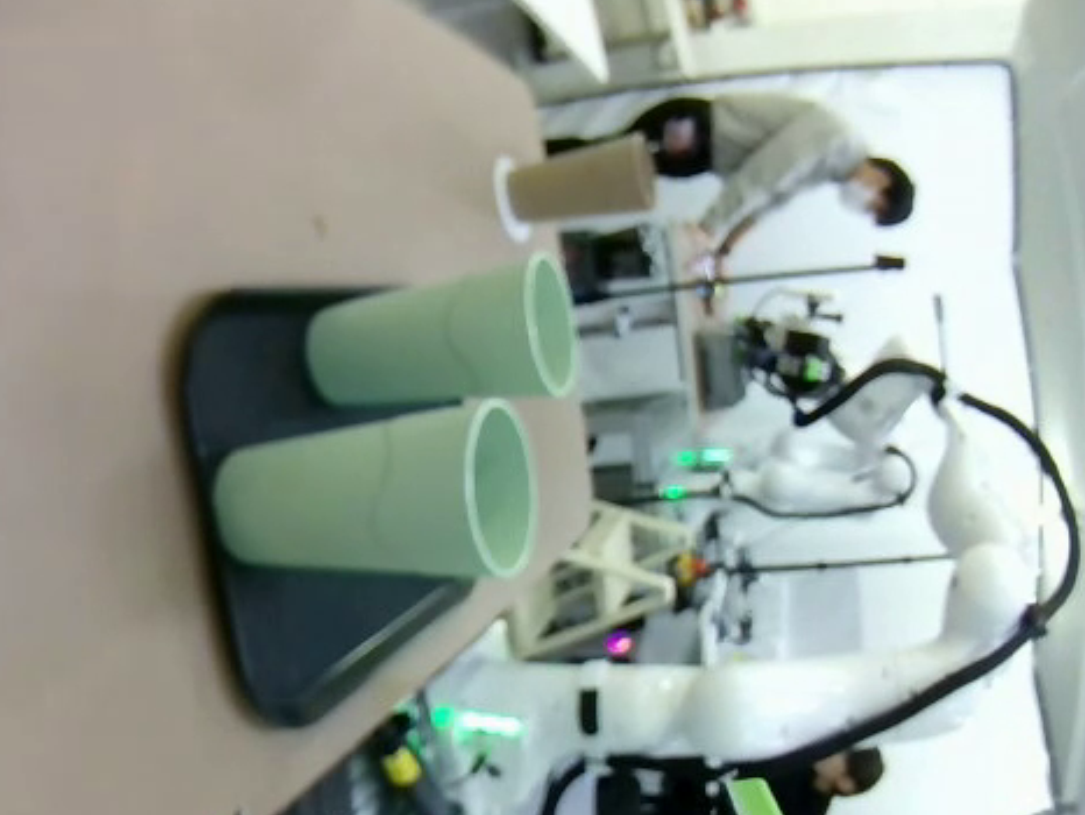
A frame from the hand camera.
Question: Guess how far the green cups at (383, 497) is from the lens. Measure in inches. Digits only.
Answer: 15.8

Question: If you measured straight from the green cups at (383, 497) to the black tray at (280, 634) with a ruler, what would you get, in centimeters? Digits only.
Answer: 14.8

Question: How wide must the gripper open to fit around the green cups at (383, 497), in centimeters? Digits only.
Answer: 7.5

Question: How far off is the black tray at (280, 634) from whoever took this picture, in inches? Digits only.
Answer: 19.9

